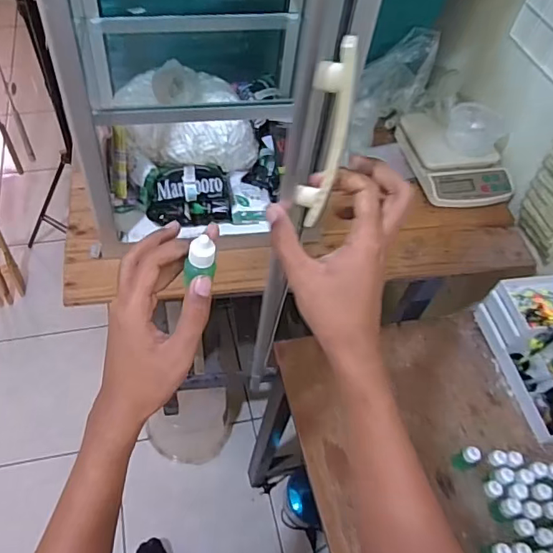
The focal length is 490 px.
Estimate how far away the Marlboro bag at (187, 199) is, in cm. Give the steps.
Edge pixels: (143, 196), (231, 196)
Physical span: about 14.1 cm
Apparent span = 231 - 143 = 88 px
Distance = focal length * physical span / apparent span = 490 * 14.1 / 88 = 78.5 cm
